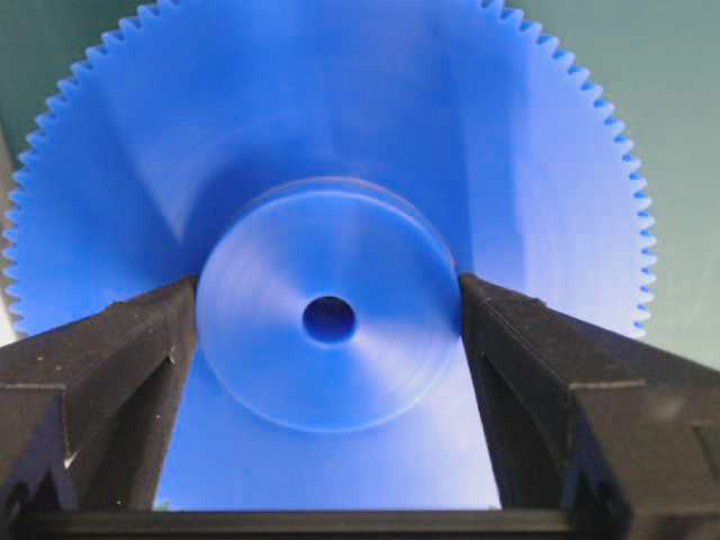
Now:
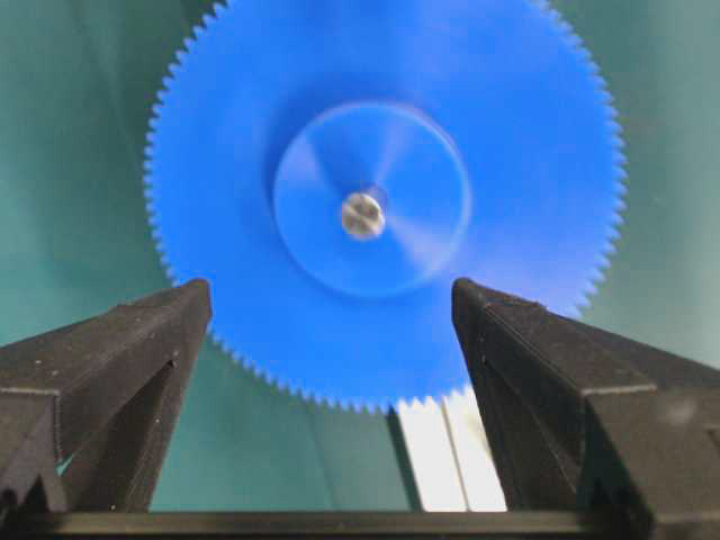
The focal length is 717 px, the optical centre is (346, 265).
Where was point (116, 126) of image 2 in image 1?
out of view
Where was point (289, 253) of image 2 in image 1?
out of view
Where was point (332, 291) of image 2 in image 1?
out of view
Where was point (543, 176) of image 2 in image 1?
out of view
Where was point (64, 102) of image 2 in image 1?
out of view
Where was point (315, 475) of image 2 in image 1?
out of view
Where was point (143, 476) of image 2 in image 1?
on the gripper
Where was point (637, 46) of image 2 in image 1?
out of view
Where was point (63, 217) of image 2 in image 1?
out of view
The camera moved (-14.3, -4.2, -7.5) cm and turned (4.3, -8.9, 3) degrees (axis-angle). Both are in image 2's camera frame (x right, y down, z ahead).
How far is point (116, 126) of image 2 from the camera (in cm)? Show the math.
Match in image 1: out of view, so can't triangulate
Depth by eye ≈ 29.2 cm
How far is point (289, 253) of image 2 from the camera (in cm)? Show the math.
Match in image 1: out of view, so can't triangulate
Depth by eye ≈ 23.9 cm
